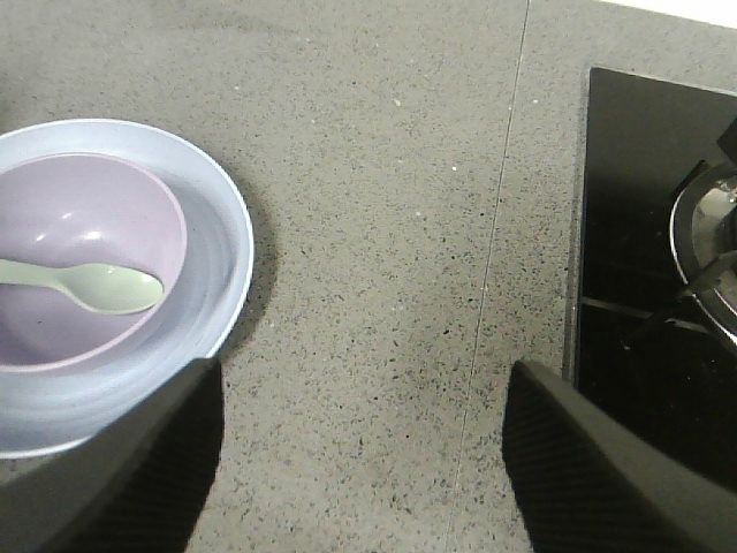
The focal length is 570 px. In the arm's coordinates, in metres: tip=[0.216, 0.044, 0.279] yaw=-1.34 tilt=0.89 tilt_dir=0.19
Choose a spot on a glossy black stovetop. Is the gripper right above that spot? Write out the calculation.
Glossy black stovetop: at (645, 265)
Spot straight below the gripper: (341, 509)
Gap right in the image: about 0.205 m
Gap up in the image: about 0.158 m
Image right, in the arm's axes = (cos(yaw), sin(yaw)) = (cos(-1.34), sin(-1.34)) = (0.229, -0.973)
Image up, in the arm's axes = (-sin(yaw), cos(yaw)) = (0.973, 0.229)
Move = gap right * image right + gap up * image up = 0.205 * (0.229, -0.973) + 0.158 * (0.973, 0.229) = (0.201, -0.163) m
Target = tip + move = (0.216, 0.044) + (0.201, -0.163) = (0.417, -0.119) m
Length of the move = sqrt(0.201^2 + (-0.163)^2) = 0.259 m
Lined up (within 0.02 m)? 0.259 >= 0.02, so no
